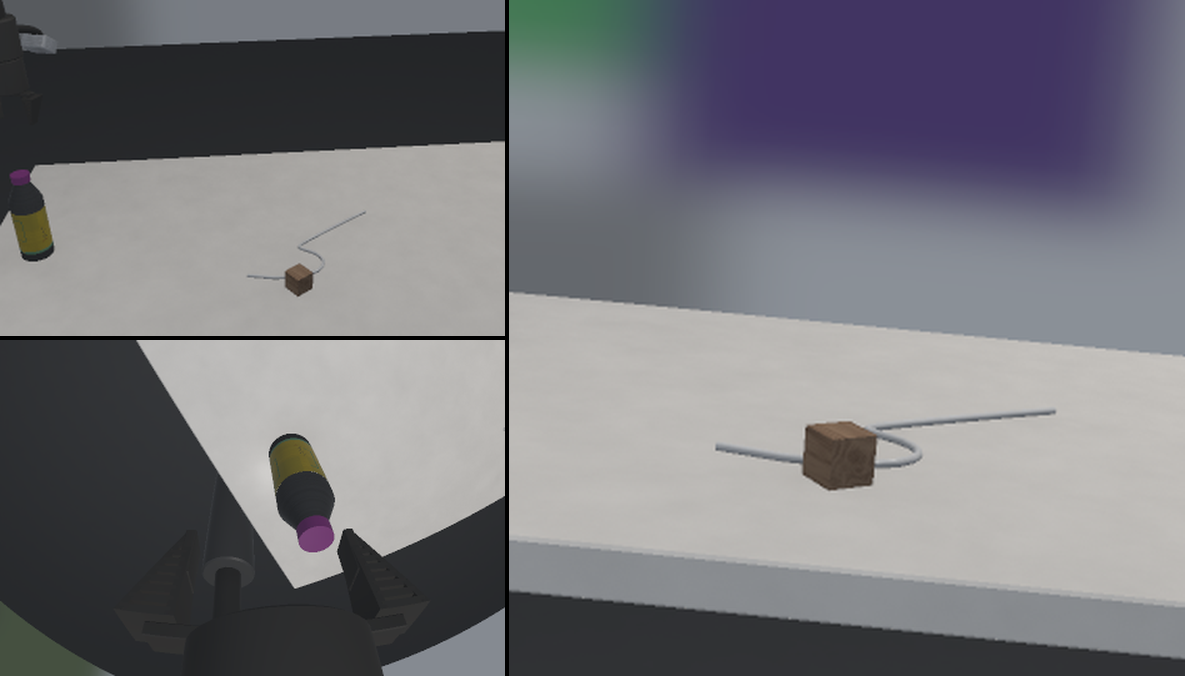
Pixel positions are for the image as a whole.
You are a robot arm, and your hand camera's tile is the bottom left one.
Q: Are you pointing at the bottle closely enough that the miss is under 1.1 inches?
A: no
